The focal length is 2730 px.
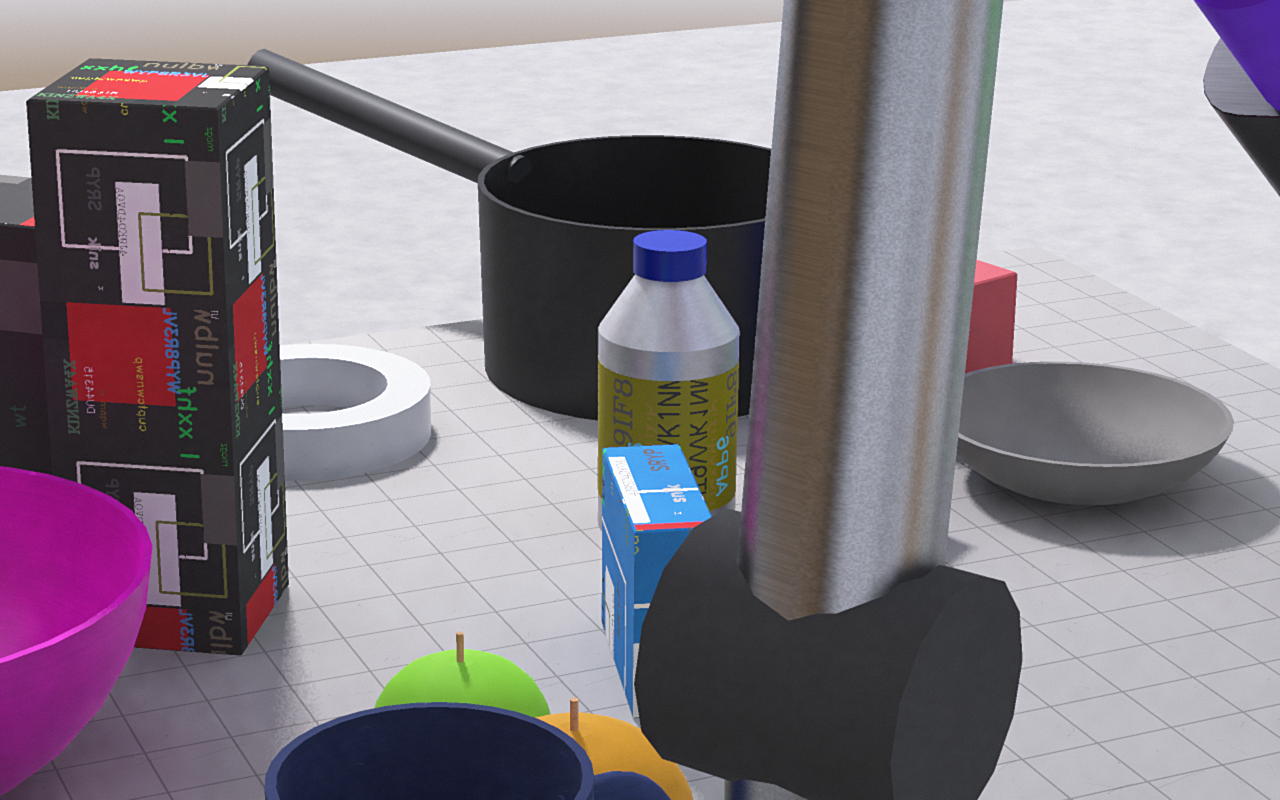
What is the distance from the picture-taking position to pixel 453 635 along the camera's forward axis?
3.458 feet

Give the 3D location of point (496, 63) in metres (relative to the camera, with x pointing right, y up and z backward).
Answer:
(-0.295, 0.692, -5.612)

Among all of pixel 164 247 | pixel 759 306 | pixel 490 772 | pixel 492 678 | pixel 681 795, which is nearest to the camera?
pixel 759 306

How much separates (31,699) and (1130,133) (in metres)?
4.443

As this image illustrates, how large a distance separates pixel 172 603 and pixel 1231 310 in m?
3.288

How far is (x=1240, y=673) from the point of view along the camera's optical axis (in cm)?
102.9

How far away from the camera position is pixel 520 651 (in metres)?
1.041

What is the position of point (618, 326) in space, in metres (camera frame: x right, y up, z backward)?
(-0.009, 0.030, -1.116)

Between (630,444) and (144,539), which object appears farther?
(630,444)

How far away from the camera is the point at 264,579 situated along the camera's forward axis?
1.059 m

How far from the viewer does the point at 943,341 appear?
61.8 centimetres

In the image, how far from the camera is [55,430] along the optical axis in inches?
39.91

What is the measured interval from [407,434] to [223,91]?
276mm

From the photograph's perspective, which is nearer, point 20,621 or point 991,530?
point 20,621

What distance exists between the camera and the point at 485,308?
1318mm

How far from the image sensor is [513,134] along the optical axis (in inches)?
199.79

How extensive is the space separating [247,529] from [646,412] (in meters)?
0.178

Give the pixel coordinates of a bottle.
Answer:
(671, 365)
